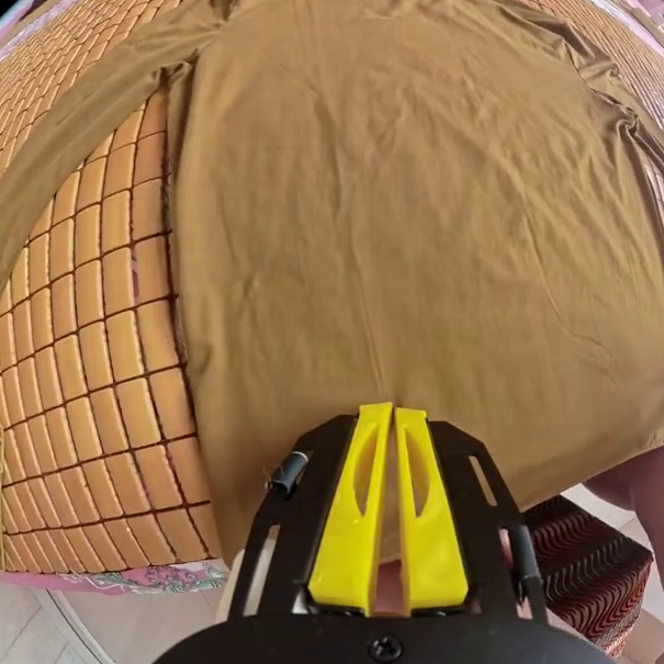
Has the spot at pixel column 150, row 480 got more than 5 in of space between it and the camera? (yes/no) Yes.
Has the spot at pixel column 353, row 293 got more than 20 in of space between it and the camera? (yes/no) No.
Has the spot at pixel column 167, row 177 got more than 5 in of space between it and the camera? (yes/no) Yes.
